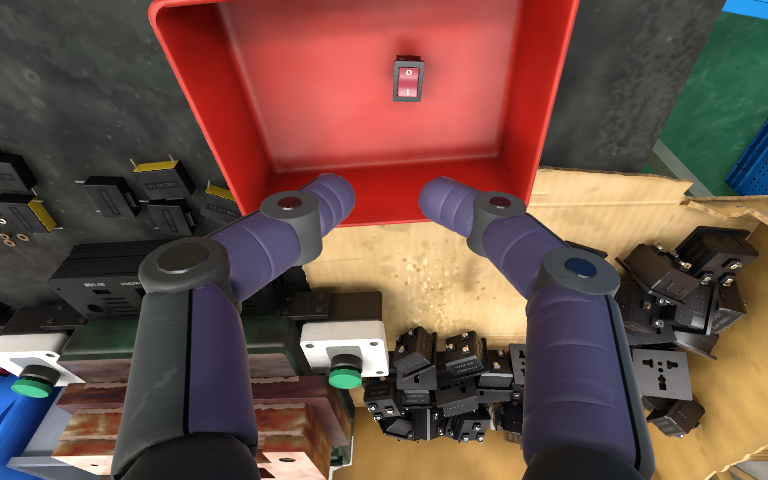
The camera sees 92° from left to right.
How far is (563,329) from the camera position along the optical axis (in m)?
0.07

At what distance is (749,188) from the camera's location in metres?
1.11

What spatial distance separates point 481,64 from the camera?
0.679 ft

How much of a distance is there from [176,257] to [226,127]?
126 millimetres

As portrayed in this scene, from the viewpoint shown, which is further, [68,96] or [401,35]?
[68,96]

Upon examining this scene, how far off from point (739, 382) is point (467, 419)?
25.3 cm

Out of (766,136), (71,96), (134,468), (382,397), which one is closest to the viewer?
(134,468)

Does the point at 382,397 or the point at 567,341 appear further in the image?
the point at 382,397

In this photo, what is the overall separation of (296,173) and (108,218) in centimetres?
16.6

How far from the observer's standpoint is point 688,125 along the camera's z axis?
1.05 m

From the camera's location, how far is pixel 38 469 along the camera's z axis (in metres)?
0.44

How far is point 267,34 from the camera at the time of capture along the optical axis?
0.20 m

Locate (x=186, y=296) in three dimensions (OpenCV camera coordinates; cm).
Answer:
(-4.0, 1.2, 7.7)

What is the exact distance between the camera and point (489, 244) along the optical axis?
0.11 m

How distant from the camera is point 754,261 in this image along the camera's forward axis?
300mm

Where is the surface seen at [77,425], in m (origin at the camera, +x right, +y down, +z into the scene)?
(-0.269, 0.163, 0.328)

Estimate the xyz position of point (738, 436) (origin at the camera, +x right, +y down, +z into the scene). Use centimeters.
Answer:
(32.6, 18.1, 34.4)

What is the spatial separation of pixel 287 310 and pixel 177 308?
263 millimetres

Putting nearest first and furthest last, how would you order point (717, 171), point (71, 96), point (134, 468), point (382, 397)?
1. point (134, 468)
2. point (71, 96)
3. point (382, 397)
4. point (717, 171)

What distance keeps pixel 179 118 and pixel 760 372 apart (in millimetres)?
487

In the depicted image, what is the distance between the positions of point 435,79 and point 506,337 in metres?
0.31

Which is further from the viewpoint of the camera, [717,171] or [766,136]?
[717,171]

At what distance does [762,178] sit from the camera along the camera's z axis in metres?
1.07
